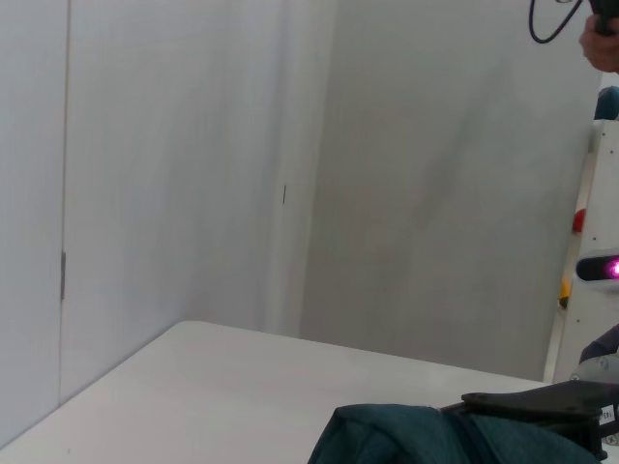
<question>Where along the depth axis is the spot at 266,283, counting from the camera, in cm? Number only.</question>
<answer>110.0</answer>
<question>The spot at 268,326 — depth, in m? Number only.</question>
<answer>1.171</answer>
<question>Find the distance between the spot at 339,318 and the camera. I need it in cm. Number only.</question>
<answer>144.5</answer>
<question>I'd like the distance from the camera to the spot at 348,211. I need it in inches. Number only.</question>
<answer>54.8</answer>
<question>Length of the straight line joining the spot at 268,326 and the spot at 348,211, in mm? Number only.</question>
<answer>371</answer>
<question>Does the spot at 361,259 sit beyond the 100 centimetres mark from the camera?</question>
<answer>Yes.</answer>
